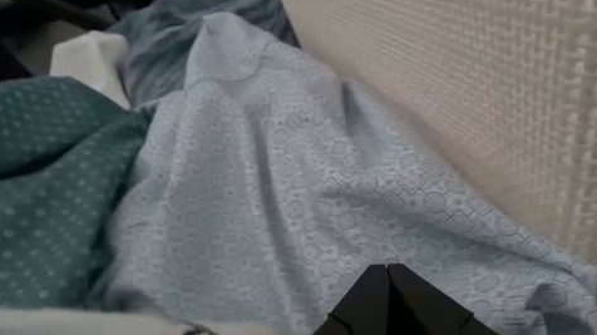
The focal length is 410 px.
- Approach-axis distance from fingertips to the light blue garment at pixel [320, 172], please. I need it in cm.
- about 5.4 cm
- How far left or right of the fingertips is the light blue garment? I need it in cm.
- 2.1 cm to the left
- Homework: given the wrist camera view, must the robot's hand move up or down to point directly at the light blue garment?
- up
